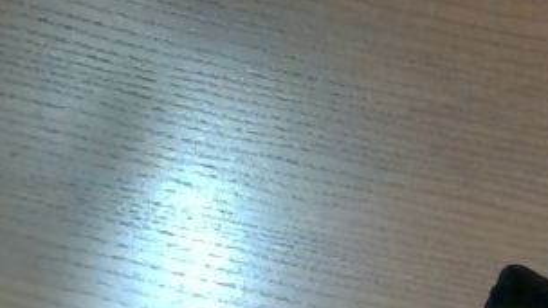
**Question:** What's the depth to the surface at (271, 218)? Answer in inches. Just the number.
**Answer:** 9.0

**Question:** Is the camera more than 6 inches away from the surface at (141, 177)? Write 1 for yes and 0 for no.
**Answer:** 1

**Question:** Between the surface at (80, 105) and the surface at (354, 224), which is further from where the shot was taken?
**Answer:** surface at (354, 224)

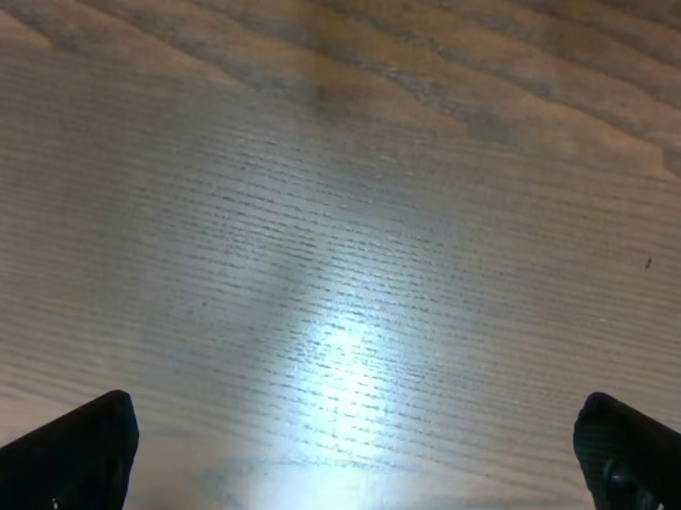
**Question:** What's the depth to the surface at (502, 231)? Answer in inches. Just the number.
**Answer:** 7.7

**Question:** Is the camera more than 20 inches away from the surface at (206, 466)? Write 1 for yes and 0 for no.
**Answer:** 0

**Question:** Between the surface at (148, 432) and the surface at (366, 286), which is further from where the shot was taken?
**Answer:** surface at (148, 432)

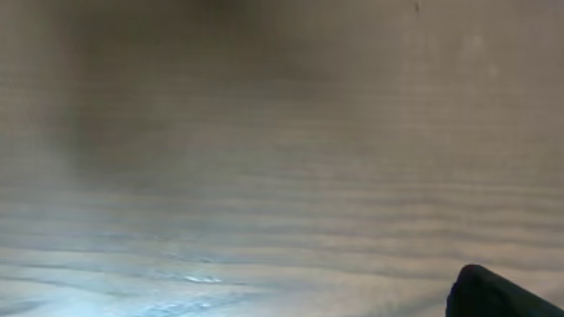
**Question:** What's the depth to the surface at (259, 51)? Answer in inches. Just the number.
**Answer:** 9.9

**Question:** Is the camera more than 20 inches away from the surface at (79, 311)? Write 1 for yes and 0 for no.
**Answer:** 0

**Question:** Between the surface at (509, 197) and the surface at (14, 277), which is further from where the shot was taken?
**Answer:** surface at (509, 197)

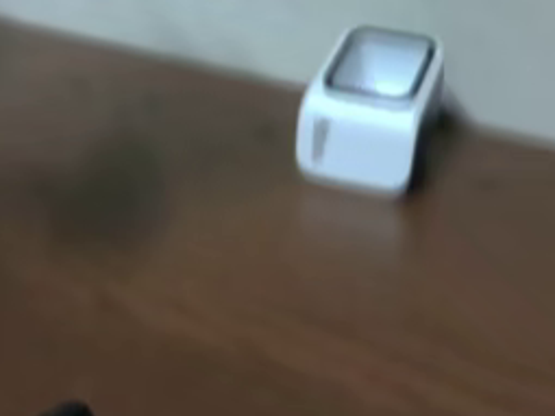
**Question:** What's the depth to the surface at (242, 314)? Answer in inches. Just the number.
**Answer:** 15.9

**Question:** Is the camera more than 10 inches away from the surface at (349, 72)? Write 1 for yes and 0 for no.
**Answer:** 1

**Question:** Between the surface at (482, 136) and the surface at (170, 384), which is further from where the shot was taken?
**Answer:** surface at (482, 136)

